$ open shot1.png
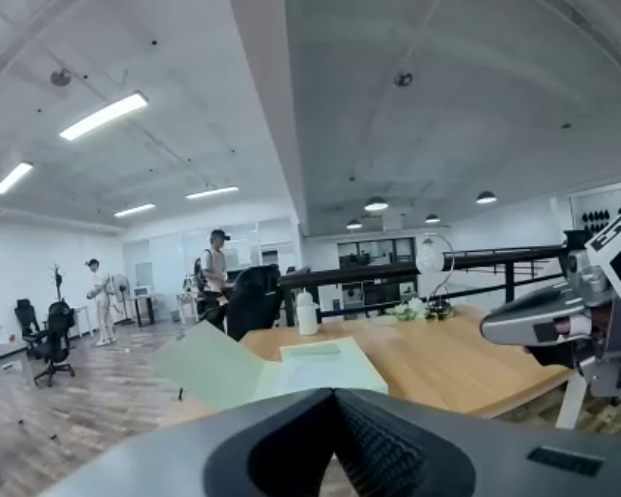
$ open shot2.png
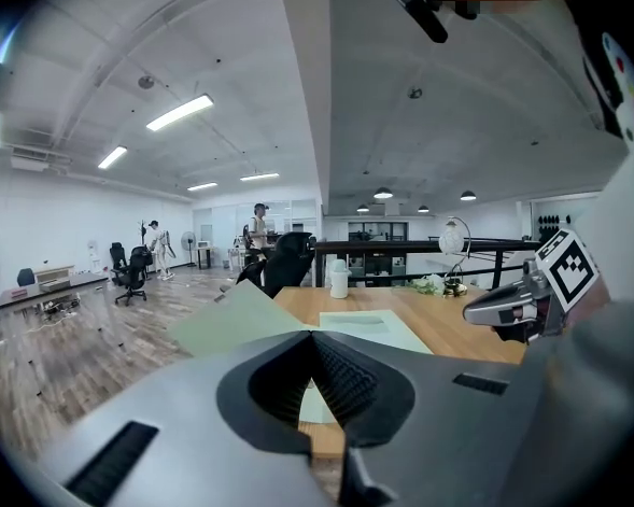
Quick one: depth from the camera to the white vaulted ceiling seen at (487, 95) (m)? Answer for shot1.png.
2.63 meters
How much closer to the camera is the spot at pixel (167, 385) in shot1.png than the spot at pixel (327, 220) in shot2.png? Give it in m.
5.07 meters
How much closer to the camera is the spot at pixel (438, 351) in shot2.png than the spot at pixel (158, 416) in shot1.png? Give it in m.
1.02 meters
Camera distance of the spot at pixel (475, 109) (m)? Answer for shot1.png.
3.05 meters
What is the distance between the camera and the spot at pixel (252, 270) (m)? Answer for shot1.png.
1.25 meters
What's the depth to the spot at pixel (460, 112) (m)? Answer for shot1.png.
3.22 meters
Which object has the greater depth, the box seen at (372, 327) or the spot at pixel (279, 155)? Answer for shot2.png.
The spot at pixel (279, 155)
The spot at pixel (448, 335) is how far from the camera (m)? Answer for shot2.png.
0.40 meters
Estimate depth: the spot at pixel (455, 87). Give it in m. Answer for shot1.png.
2.66 meters
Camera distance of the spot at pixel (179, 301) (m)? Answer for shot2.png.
2.31 meters
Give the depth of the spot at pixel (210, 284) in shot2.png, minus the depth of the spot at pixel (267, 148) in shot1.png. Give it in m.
-1.50 meters
